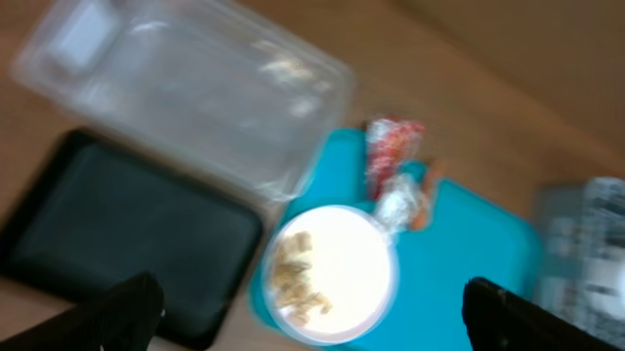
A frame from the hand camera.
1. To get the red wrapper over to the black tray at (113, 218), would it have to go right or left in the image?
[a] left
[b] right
a
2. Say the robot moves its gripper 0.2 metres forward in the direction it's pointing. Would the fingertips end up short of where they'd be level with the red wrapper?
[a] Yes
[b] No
a
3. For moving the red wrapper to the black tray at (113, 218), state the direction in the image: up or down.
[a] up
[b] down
b
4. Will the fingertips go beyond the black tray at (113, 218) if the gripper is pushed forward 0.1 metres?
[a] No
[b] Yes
a
